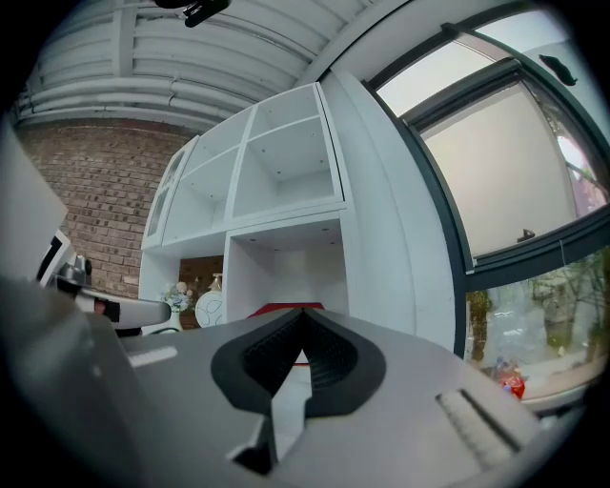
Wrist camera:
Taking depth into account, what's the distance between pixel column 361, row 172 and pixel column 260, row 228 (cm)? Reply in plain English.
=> Looks like 43.2 cm.
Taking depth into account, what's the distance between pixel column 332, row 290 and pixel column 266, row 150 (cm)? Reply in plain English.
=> Looks like 55.1 cm.
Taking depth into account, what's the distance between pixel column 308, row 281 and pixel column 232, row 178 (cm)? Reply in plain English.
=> Looks like 42.3 cm.
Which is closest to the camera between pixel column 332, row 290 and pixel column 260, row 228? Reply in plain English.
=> Pixel column 260, row 228.
